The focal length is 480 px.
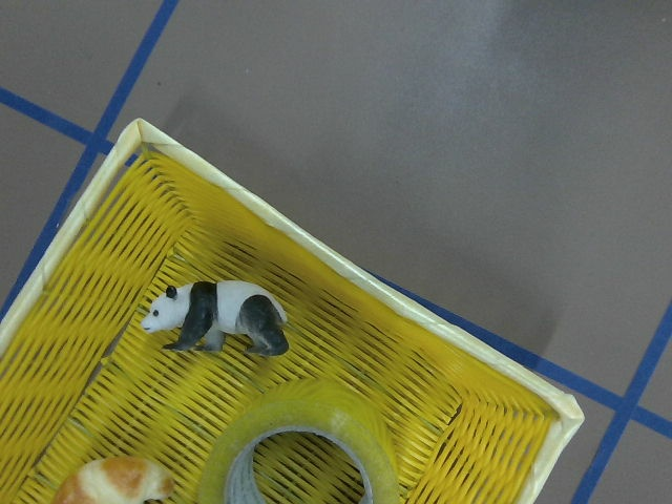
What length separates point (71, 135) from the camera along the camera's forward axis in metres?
0.337

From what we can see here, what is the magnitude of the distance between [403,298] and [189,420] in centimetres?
17.2

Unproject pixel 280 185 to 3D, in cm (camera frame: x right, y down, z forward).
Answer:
(-3.8, -4.4, 33.0)

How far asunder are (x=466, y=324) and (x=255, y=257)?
14.7 centimetres

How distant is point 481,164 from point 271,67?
158 millimetres

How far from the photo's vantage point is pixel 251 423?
26.9 cm

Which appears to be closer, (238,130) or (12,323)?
(12,323)

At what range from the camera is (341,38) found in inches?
13.09

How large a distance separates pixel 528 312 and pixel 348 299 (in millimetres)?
123

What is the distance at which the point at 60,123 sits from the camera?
1.106 feet

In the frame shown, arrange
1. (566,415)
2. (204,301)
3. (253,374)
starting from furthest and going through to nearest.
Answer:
(253,374) > (204,301) > (566,415)

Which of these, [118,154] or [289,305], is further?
[289,305]

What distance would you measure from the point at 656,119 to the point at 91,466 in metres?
0.424

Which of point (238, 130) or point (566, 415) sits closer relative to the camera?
point (566, 415)

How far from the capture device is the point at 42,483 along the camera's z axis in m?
0.319

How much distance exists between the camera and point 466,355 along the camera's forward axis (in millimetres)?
256

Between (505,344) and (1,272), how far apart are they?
34.8cm

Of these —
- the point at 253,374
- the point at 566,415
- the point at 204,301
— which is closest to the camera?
the point at 566,415

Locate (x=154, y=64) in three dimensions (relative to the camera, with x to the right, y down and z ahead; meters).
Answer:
(-0.126, -0.129, 0.336)

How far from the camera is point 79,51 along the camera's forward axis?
13.33 inches

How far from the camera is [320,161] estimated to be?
13.00 inches

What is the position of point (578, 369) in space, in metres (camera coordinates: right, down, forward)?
(0.160, 0.079, 0.320)

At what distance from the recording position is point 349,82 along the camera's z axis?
33.1 cm
